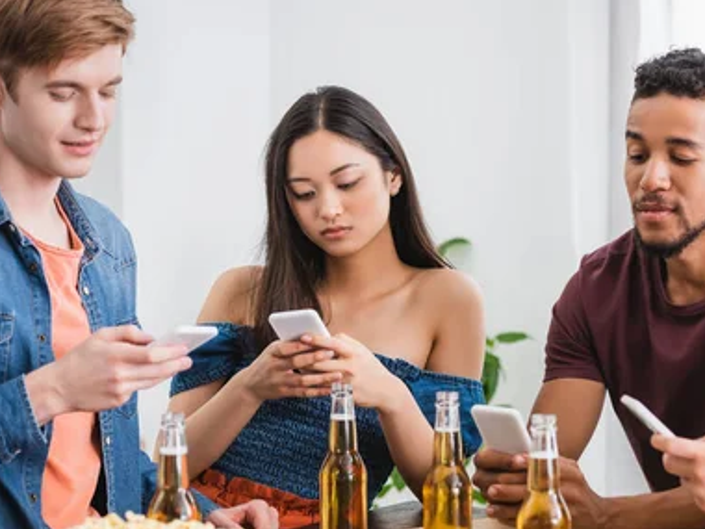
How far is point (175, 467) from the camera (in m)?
1.621
